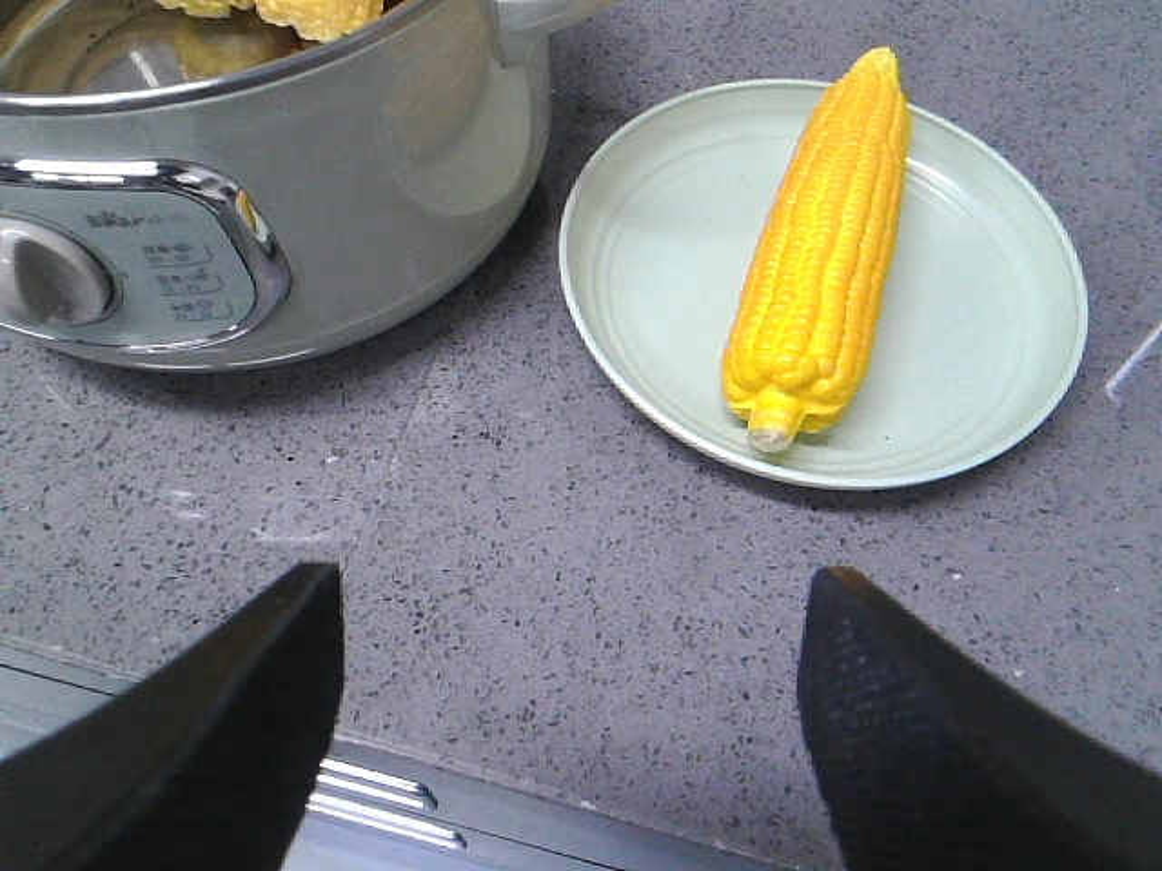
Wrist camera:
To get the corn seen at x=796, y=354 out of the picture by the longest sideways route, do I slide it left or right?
left

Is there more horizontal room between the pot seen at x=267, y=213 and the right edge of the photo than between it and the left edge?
yes

